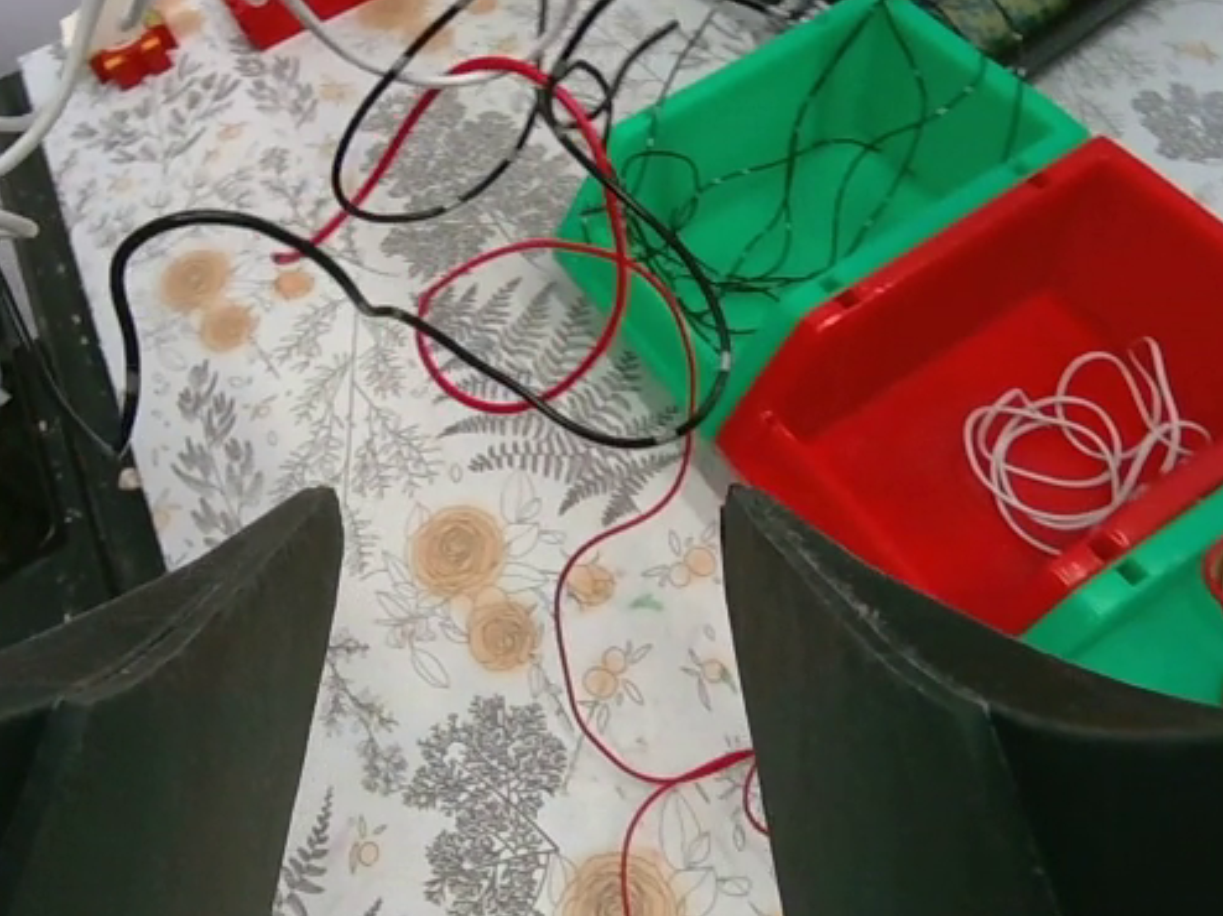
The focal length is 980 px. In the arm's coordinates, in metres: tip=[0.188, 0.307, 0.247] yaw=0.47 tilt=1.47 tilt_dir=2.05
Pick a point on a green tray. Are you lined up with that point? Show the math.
Green tray: at (726, 127)
Going straight down, the gripper lands at: (637, 811)
Gap right in the picture ≈ 0.058 m
Gap up in the picture ≈ 0.262 m
Picture right, in the arm's axes = (cos(yaw), sin(yaw)) = (cos(0.47), sin(0.47)) = (0.892, 0.453)
Picture up, in the arm's axes = (-sin(yaw), cos(yaw)) = (-0.453, 0.892)
Move = gap right × picture right + gap up × picture up = 0.058 × (0.892, 0.453) + 0.262 × (-0.453, 0.892) = (-0.067, 0.260) m
New position = tip + move = (0.188, 0.307) + (-0.067, 0.260) = (0.121, 0.567) m
Length of the move = √((-0.067)² + 0.260²) = 0.268 m
Lined up (within 0.02 m)? 0.268 ≥ 0.02, so no
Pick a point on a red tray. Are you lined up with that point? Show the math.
Red tray: at (1095, 258)
Going straight down, the gripper lands at: (637, 811)
Gap right in the picture ≈ 0.194 m
Gap up in the picture ≈ 0.187 m
Picture right, in the arm's axes = (cos(yaw), sin(yaw)) = (cos(0.47), sin(0.47)) = (0.892, 0.453)
Picture up, in the arm's axes = (-sin(yaw), cos(yaw)) = (-0.453, 0.892)
Move = gap right × picture right + gap up × picture up = 0.194 × (0.892, 0.453) + 0.187 × (-0.453, 0.892) = (0.088, 0.255) m
New position = tip + move = (0.188, 0.307) + (0.088, 0.255) = (0.276, 0.562) m
Length of the move = √(0.088² + 0.255²) = 0.270 m
Lined up (within 0.02 m)? 0.270 ≥ 0.02, so no
